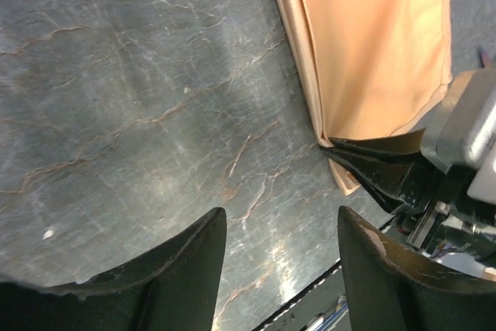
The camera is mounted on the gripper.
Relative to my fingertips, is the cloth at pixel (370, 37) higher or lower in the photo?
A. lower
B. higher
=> B
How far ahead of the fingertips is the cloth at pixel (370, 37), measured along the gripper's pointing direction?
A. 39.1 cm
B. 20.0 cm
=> B
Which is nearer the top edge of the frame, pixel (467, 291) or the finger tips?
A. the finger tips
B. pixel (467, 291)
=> A
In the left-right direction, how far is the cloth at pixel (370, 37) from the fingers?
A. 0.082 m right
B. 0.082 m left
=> A
